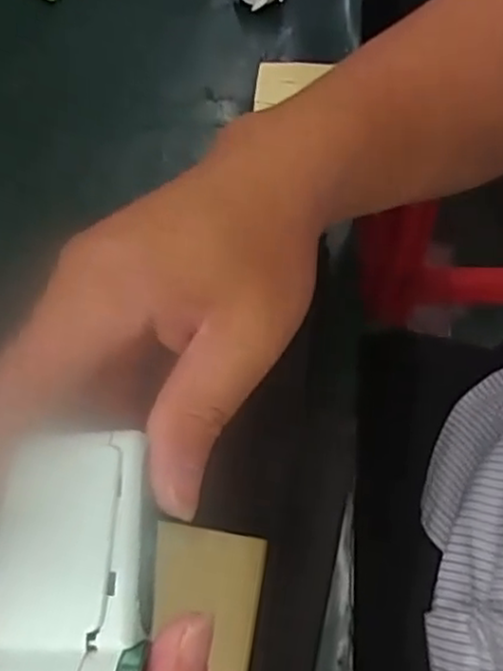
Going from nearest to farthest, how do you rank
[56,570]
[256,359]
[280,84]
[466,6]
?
[56,570] → [256,359] → [466,6] → [280,84]

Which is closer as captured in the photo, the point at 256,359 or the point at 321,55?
the point at 256,359

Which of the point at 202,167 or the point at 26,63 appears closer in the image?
the point at 202,167

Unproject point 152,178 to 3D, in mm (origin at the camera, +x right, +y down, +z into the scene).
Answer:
(-54, -86, 389)

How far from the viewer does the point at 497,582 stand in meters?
0.324

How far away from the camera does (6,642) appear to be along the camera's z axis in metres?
0.190

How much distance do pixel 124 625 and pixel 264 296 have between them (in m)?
0.098

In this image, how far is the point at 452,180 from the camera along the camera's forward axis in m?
0.327

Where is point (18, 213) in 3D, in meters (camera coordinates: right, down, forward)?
(-0.128, -0.068, 0.395)

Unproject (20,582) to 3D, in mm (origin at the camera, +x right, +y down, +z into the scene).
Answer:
(-62, 65, 198)

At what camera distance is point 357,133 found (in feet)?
0.888

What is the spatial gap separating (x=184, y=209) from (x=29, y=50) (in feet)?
0.915

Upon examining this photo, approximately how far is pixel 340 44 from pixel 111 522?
1.063 feet

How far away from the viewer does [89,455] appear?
0.679 feet

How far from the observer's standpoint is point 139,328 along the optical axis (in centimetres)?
21.0

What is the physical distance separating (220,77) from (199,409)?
26.8cm

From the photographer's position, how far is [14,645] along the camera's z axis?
0.620ft

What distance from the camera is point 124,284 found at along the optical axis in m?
0.206

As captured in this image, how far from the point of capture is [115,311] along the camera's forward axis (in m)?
0.207

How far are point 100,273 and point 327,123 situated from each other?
11.7 centimetres

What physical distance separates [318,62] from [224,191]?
8.64 inches

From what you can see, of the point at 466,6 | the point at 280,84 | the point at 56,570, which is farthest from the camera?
the point at 280,84

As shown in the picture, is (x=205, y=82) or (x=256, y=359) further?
(x=205, y=82)
